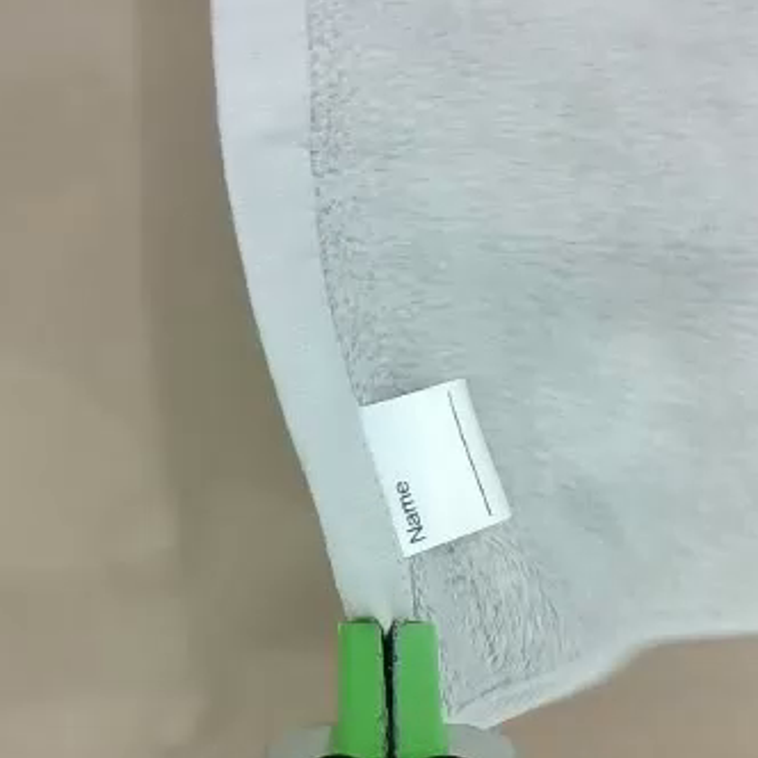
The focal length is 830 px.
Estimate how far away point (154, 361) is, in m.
0.186
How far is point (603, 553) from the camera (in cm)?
20.6
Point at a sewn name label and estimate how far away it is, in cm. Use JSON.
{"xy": [437, 498], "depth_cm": 18.6}
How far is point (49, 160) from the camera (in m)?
0.167
